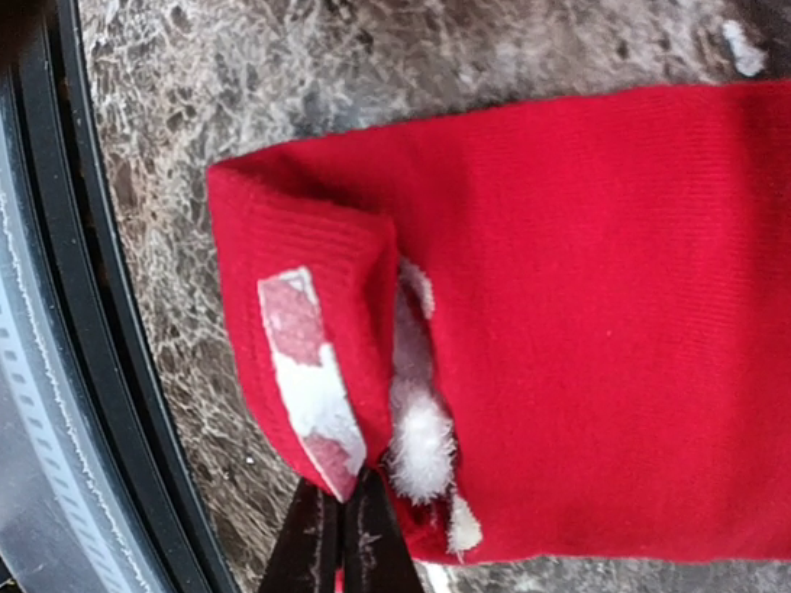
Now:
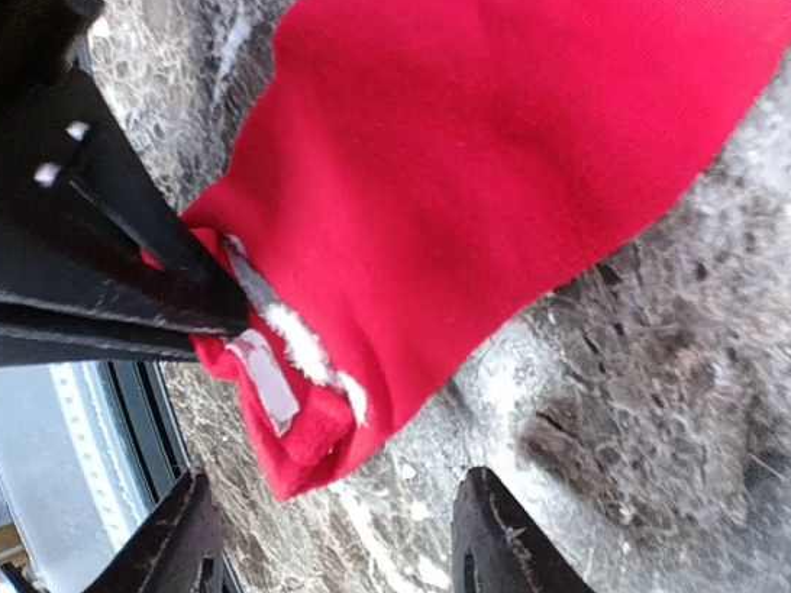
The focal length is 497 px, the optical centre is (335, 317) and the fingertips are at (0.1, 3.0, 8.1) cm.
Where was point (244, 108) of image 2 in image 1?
[362, 9]
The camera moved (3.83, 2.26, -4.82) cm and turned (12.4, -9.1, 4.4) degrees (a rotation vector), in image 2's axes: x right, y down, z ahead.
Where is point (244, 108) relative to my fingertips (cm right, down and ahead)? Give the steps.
In image 1: (362, 9)
Lens distortion: noticeable, but triangulation still works here
With the camera's turn undone = (362, 9) rotated by (-12.4, 9.1, -4.4) degrees = (418, 135)
Parallax in x = 418 − 244 = 174 px
Pixels from centre = 418 − 335 = 83 px
Depth = (focal length × move right − pixels from centre × move ahead) ÷ parallax = (497 × 3.83 − 83 × (-4.82)) ÷ 174 = (1903.51 − (-400.06)) ÷ 174 = 2303.57 ÷ 174 = 13.2 cm
Right of the camera ≈ -2.6 cm
Down from the camera ≈ -6.0 cm
From the fingertips = (right, down, depth) − fingertips = (-2.6, -6.0, 13.2) − (0.1, 3.0, 8.1) = (-2.7, -9.0, 5.1) cm
Would the fingertips close on that exact spot? no
